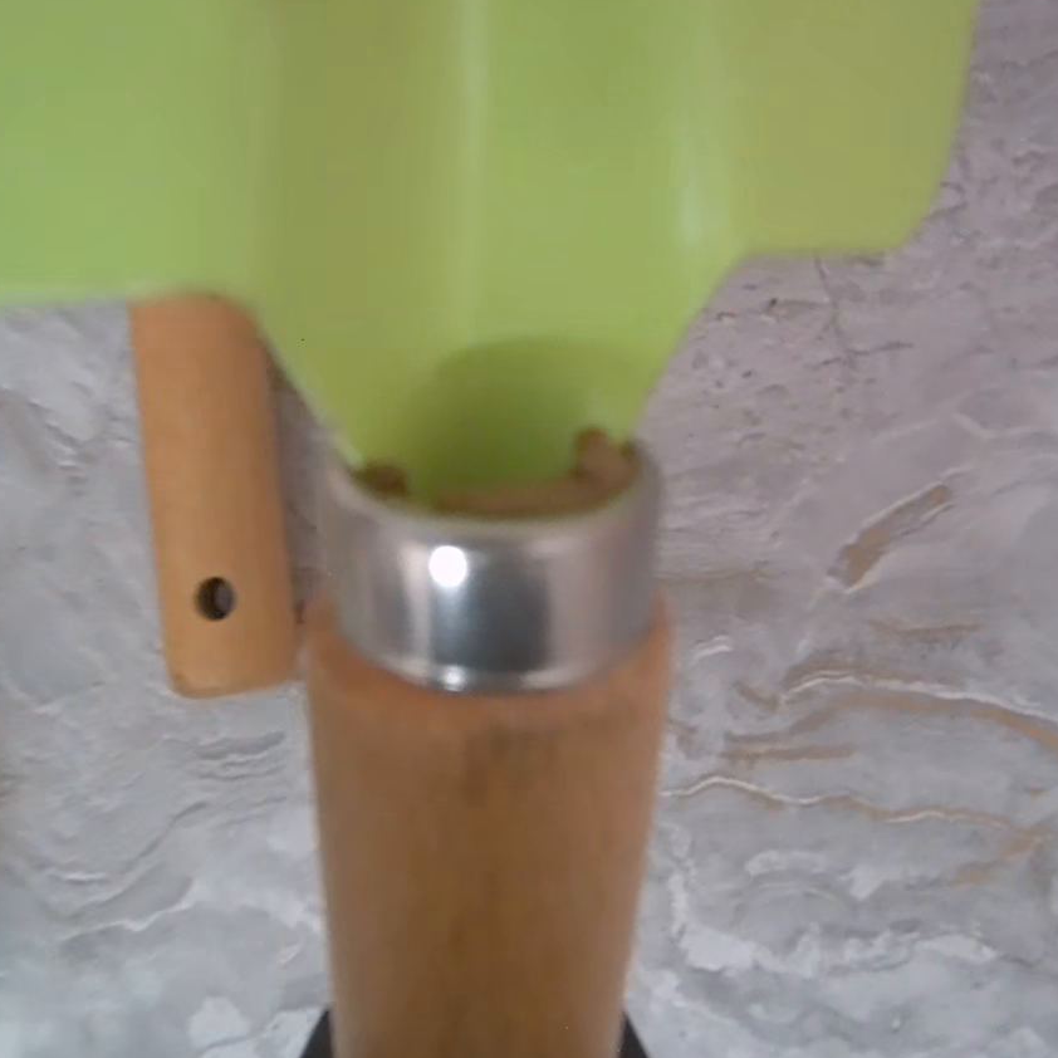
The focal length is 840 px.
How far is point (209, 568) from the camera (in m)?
0.140
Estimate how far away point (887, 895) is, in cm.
14.6
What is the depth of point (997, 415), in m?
0.147
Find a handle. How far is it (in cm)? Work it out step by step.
Pixel: (205, 393)
Edge pixels: (149, 500), (280, 487)
Size in pixels = √((280 − 149)² + (500 − 487)²) = 132 px
Physical size ≈ 2.2 cm
Depth = focal length × physical size / size in pixels = 840 × 2.2 / 132 = 14.0 cm
